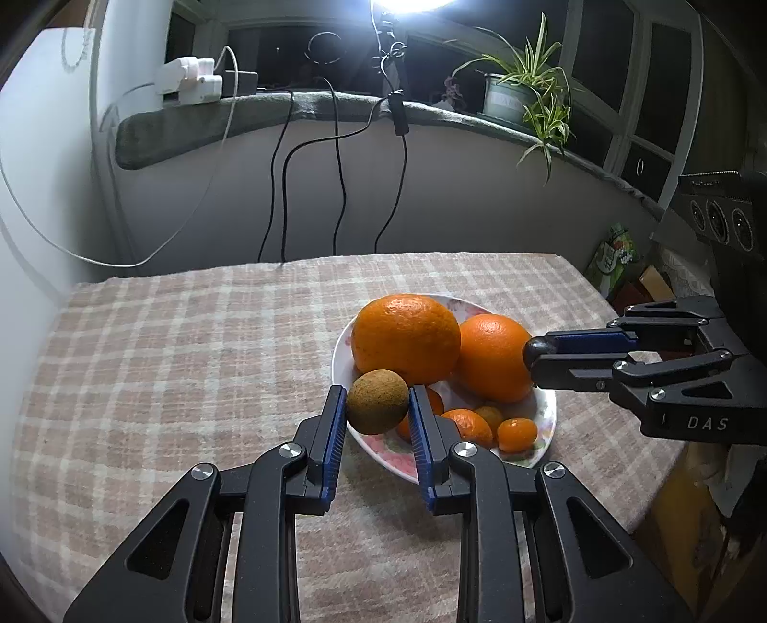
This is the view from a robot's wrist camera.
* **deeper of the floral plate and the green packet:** green packet
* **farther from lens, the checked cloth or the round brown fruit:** checked cloth
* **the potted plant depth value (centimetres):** 39
